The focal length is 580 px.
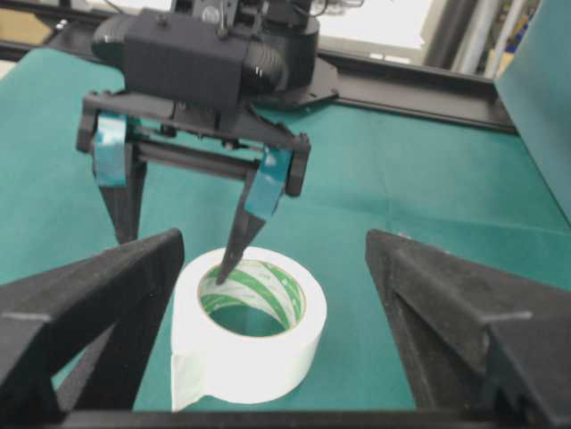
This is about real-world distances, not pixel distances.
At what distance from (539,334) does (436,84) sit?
918 mm

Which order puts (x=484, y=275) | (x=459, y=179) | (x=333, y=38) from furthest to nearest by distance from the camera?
(x=333, y=38) → (x=459, y=179) → (x=484, y=275)

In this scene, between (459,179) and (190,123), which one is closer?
(190,123)

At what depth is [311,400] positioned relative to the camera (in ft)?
1.314

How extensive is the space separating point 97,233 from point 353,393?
0.252 meters

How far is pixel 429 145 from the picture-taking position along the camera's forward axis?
0.753 metres

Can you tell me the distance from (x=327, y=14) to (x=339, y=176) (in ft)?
2.795

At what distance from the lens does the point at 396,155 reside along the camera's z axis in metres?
0.712

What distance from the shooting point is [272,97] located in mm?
755

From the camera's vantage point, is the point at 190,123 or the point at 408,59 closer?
the point at 190,123

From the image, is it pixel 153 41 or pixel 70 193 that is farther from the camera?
pixel 70 193

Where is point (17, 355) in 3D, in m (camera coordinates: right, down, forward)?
(-0.036, 0.018, 0.078)

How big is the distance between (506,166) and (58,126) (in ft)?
1.775

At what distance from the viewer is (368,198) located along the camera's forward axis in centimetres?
62.2

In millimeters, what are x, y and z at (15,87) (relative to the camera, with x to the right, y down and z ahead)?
(-315, -161, 686)

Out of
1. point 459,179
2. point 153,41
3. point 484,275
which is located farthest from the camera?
point 459,179

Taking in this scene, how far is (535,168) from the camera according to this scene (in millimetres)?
752

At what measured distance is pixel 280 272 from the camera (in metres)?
0.373

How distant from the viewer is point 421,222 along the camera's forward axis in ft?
1.977

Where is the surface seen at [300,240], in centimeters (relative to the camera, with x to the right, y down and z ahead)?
(1.7, 1.7, 54.1)

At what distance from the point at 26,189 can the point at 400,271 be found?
482 mm

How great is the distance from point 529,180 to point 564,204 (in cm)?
6.2

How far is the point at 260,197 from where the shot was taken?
0.321 meters
